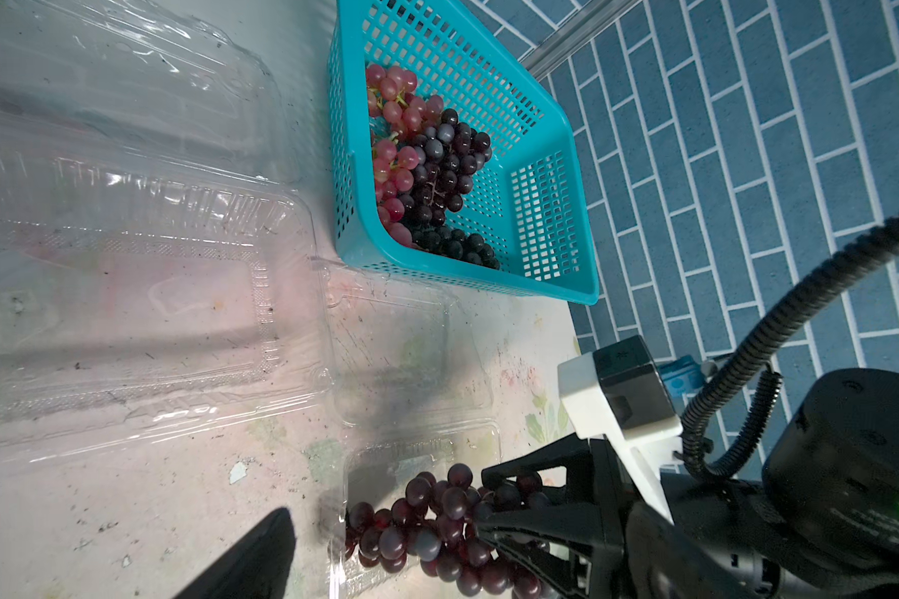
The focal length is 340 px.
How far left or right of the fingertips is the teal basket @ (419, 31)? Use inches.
1.6 left
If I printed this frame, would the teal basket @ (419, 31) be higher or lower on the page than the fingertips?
higher
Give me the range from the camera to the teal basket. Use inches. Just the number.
13.1
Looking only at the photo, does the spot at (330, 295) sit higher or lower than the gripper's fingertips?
higher
